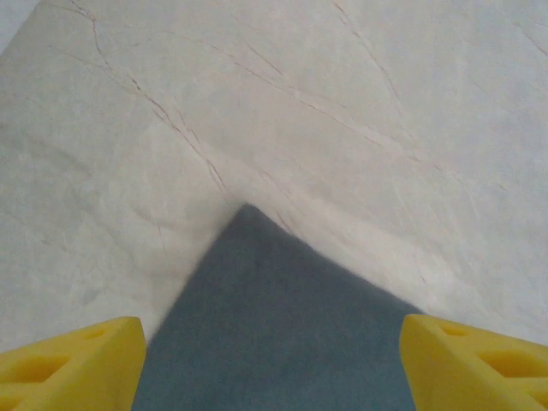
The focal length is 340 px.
viewer distance to pixel (99, 282): 16.5 centimetres
closer: pixel (67, 13) or pixel (80, 365): Pixel (80, 365)
nearest to cam (pixel (144, 200)|pixel (487, 192)): Pixel (144, 200)
point-to-point distance pixel (547, 169)–pixel (99, 282): 26.6 centimetres
real distance pixel (144, 200) to pixel (204, 234): 3.4 centimetres
